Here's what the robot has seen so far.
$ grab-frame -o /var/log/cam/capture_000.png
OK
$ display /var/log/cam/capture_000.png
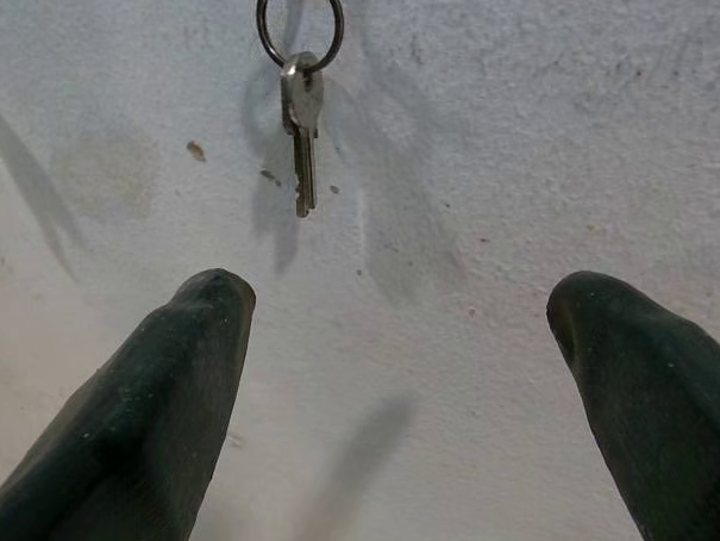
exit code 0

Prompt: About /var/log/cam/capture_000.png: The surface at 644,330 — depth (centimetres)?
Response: about 7.4 cm

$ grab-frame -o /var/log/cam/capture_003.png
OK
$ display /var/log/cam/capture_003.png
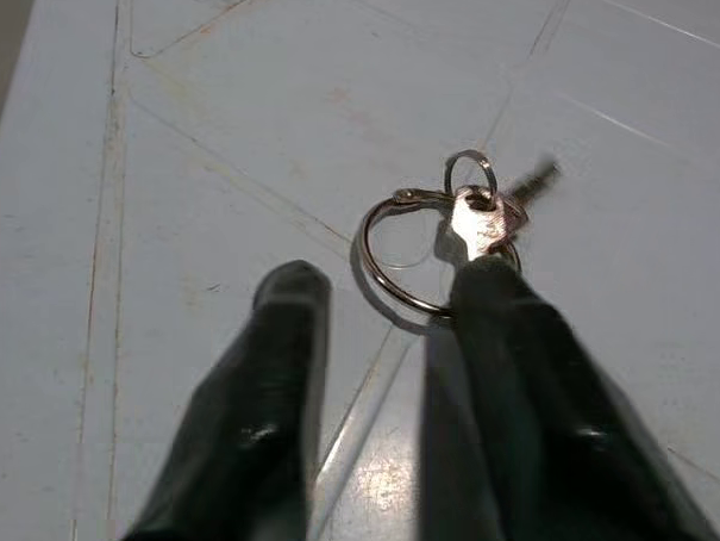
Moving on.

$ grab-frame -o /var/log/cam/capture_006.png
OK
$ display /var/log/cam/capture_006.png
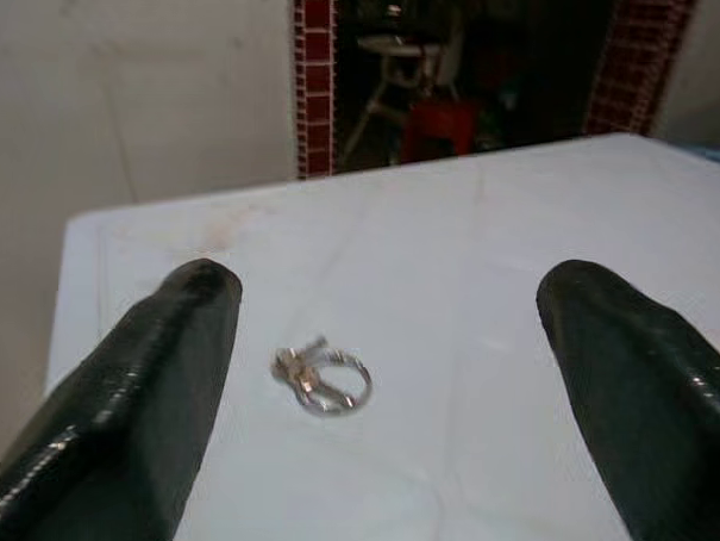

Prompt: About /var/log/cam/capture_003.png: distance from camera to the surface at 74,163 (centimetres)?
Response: about 11.8 cm

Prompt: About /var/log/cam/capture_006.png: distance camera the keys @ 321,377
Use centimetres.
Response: about 27.2 cm

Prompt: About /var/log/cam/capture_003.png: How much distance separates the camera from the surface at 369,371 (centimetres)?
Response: about 10.4 cm

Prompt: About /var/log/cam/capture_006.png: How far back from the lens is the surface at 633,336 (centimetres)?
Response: about 7.1 cm

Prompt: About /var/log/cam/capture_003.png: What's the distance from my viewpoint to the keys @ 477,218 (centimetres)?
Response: about 12.8 cm

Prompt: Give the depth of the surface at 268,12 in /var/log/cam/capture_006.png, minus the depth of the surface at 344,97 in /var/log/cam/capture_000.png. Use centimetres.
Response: 63.4 cm

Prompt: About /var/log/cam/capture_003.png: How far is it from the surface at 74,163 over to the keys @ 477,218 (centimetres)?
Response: about 10.3 cm

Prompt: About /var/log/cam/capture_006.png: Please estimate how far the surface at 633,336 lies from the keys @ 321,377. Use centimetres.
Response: about 21.6 cm

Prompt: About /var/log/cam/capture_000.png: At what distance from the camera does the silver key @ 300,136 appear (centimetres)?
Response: about 14.1 cm

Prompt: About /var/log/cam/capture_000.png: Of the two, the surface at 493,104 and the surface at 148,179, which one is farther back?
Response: the surface at 148,179

